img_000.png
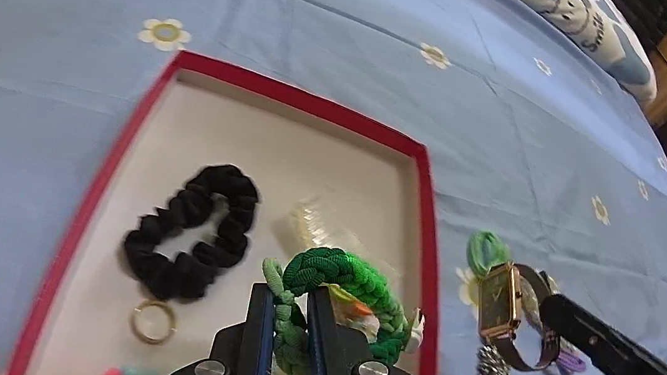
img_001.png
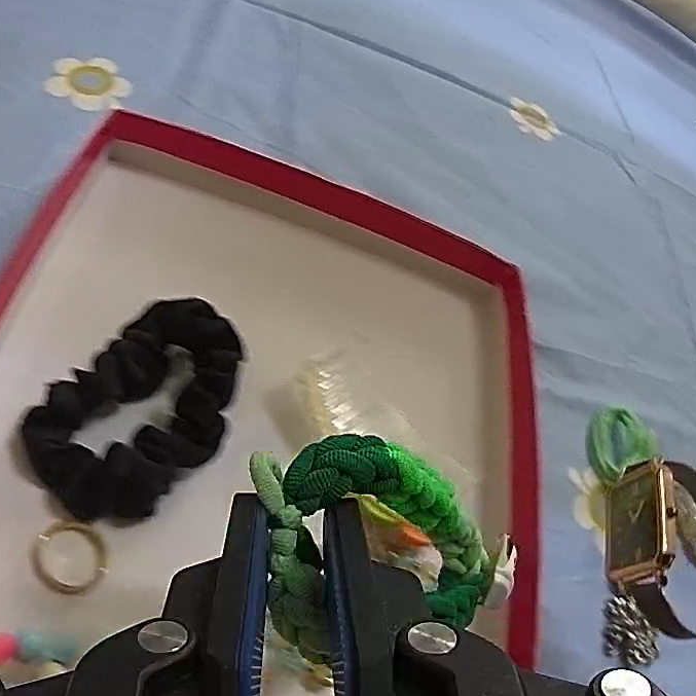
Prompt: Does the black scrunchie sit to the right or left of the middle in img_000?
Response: Left.

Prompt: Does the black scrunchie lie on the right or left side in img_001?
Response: Left.

